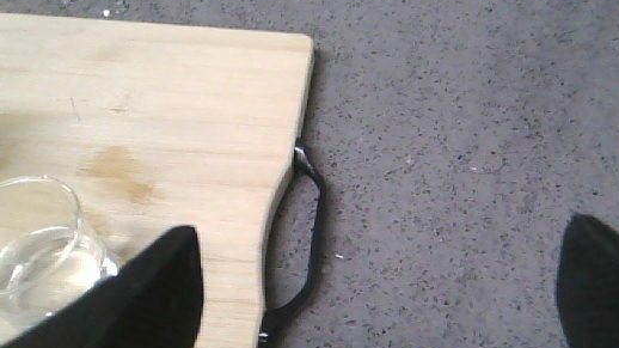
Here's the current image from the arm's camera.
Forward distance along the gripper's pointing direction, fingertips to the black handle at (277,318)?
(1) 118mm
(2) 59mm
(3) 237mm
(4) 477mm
1
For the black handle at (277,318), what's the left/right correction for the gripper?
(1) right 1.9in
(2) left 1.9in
2
